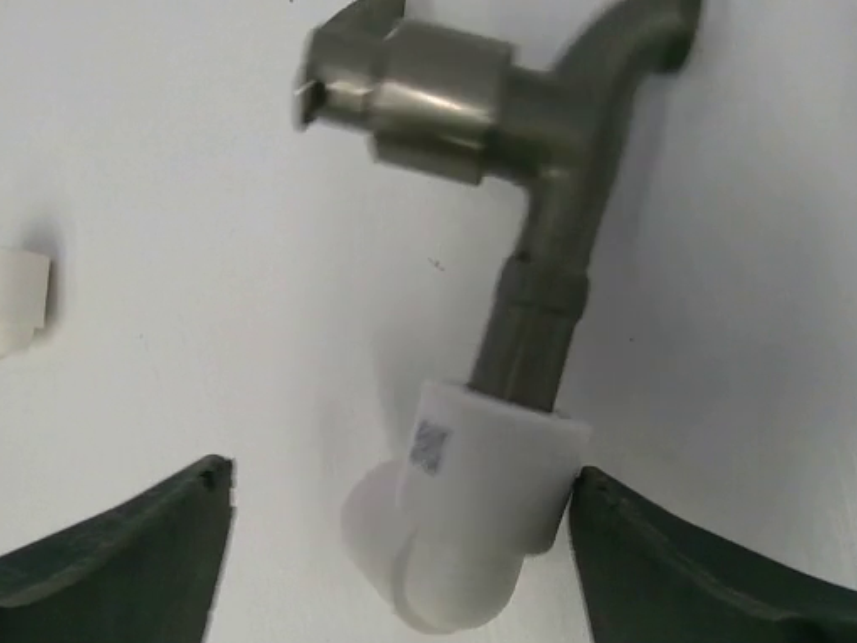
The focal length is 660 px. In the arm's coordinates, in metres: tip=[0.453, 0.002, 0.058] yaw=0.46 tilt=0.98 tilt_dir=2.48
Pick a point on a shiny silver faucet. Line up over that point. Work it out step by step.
Shiny silver faucet: pixel (443, 100)
Where the gripper would land: (397, 477)
Gap right in the picture ≈ 0.018 m
Gap up in the picture ≈ 0.076 m
Picture right, in the arm's axes = (cos(yaw), sin(yaw)) = (cos(0.46), sin(0.46)) = (0.896, 0.444)
Picture up, in the arm's axes = (-sin(yaw), cos(yaw)) = (-0.444, 0.896)
Move = gap right · picture right + gap up · picture up = 0.018 · (0.896, 0.444) + 0.076 · (-0.444, 0.896) = (-0.018, 0.076) m
Goal = tip + move = (0.453, 0.002) + (-0.018, 0.076) = (0.435, 0.078) m
Length of the move = √((-0.018)² + 0.076²) = 0.078 m
Already lined up (within 0.02 m)? 0.078 ≥ 0.02, so no
